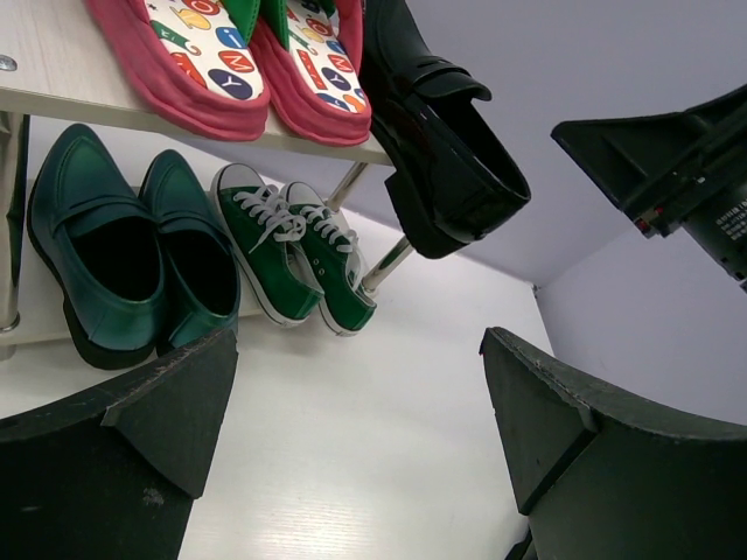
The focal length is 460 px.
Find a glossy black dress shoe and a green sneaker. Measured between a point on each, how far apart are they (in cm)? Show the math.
Glossy black dress shoe: at (458, 186), depth ≈ 37.2 cm
Green sneaker: at (328, 242), depth ≈ 63.7 cm
Gap across the image ≈ 13.5 cm
Depth gap = 63.7 - 37.2 = 26.5 cm
Distance = √(gap across the image² + depth gap²) = √(13.5² + 26.5²) = 29.7 cm
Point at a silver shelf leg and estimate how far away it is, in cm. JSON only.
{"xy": [348, 181], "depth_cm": 72.8}
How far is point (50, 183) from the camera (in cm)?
47.7
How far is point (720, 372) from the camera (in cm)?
79.8
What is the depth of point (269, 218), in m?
0.591
